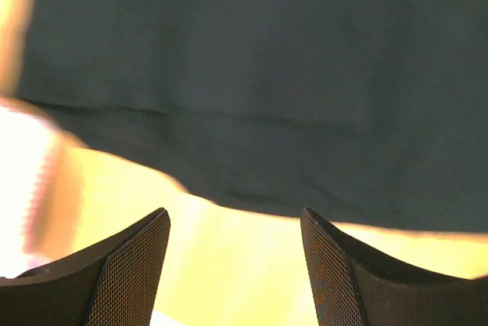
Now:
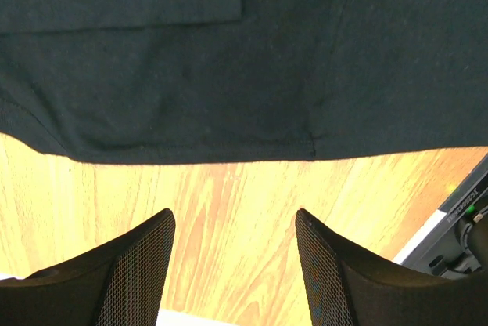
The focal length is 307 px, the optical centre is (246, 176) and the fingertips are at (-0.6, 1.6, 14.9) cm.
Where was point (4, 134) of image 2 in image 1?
[171, 176]
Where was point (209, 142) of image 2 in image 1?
[315, 202]
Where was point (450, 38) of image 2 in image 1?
out of view
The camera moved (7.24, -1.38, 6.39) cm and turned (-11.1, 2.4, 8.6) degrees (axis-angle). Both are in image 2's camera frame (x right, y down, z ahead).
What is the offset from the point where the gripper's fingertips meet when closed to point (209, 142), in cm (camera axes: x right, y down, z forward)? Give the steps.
Match in image 1: (315, 202)
Lens distortion: small
Corrected for the turn = (315, 202) rotated by (11.1, -2.4, -8.6) degrees = (301, 133)
Parallax in x = 301 − 209 = 92 px
Pixels from centre = 301 − 246 = 55 px
Depth = (focal length × move right − pixels from centre × move ahead) ÷ parallax = (307 × 7.24 − 55 × 6.39) ÷ 92 = (2222.68 − 351.45) ÷ 92 = 1871.23 ÷ 92 = 20.3 cm
Right of the camera = (x − centre x) × depth ÷ focal length = (209 − 246) × 20.3 ÷ 307 = -2.4 cm
Down from the camera = (y − centre y) × depth ÷ focal length = (142 − 176) × 20.3 ÷ 307 = -2.2 cm
From the fingertips = (right, down, depth) − fingertips = (-2.4, -2.2, 20.3) − (-0.6, 1.6, 14.9) = (-1.8, -3.8, 5.4) cm
Between the fingers? no
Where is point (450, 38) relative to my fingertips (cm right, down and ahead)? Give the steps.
Match in image 1: out of view, so can't triangulate
Estimated depth ≈ 16.9 cm
Right of the camera ≈ 11.4 cm
Down from the camera ≈ -7.7 cm
From the fingertips = (right, down, depth) − fingertips = (11.4, -7.7, 16.9) − (-0.6, 1.6, 14.9) = (12.0, -9.3, 2.0) cm
Between the fingers? no
